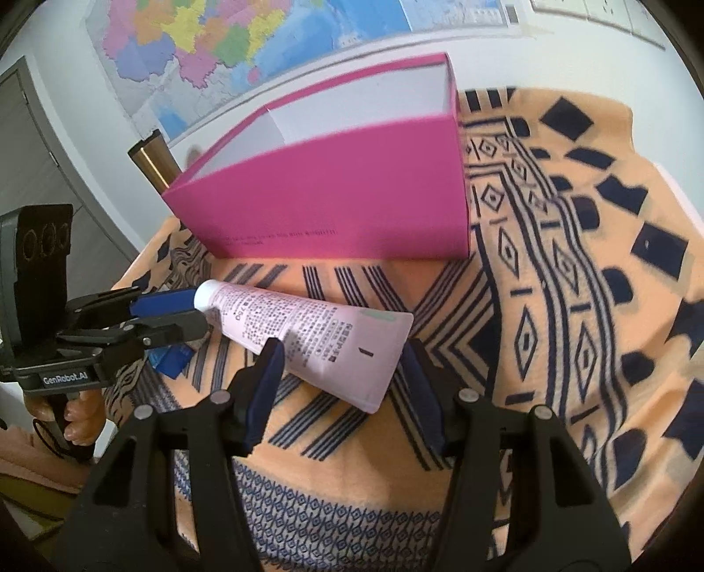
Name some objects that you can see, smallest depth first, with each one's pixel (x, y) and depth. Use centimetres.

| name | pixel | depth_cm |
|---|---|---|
| pink cardboard box | [368, 163] | 14.0 |
| blue plastic packet | [170, 361] | 19.5 |

